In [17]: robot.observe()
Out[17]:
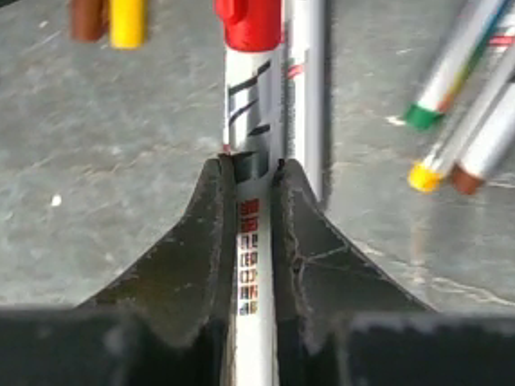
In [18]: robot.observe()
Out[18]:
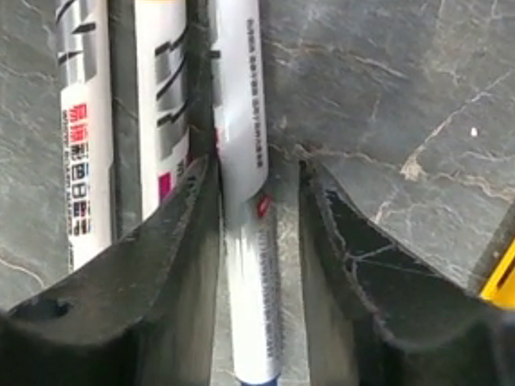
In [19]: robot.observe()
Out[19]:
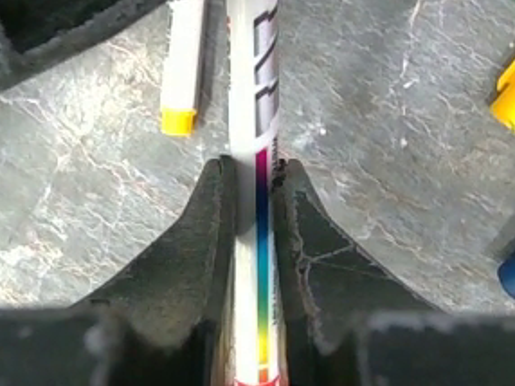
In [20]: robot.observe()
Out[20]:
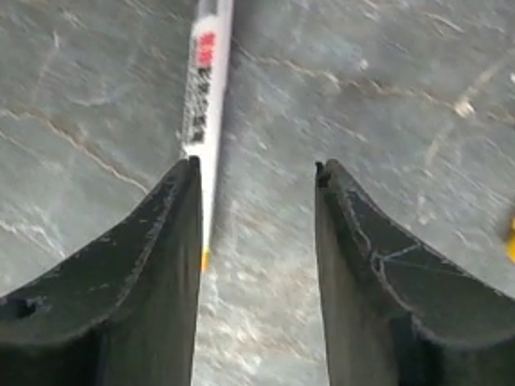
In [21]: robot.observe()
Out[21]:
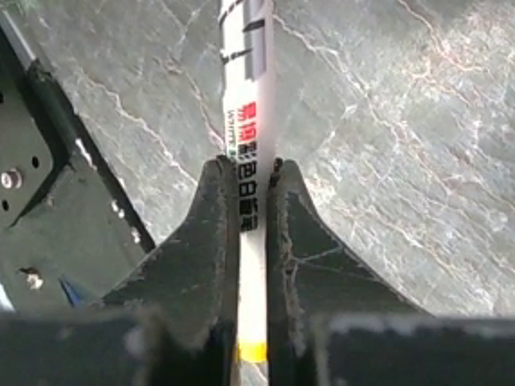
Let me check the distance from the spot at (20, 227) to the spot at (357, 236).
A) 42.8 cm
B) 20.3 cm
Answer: B
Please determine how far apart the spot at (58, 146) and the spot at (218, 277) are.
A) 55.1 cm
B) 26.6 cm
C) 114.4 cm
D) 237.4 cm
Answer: B
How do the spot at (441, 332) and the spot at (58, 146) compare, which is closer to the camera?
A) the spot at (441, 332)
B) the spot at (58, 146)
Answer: A
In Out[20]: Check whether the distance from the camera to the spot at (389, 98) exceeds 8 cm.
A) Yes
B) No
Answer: A
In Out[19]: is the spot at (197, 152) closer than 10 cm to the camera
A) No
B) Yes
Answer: A
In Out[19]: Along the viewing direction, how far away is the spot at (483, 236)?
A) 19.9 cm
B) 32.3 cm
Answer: A
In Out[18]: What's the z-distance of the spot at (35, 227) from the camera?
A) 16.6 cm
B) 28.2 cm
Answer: A
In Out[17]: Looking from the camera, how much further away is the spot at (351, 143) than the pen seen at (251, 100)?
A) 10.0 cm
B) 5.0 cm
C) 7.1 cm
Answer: A
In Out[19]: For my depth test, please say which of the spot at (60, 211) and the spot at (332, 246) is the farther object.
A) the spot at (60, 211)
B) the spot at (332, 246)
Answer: A
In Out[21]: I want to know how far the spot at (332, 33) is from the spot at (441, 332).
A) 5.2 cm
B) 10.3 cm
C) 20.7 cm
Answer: C
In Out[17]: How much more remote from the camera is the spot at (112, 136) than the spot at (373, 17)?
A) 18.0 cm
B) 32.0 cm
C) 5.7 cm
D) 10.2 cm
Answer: C
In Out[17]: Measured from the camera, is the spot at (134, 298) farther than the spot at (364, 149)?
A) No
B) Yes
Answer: A
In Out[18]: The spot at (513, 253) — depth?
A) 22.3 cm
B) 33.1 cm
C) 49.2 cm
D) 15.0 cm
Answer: D
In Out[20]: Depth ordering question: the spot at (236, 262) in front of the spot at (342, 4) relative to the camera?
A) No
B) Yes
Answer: A
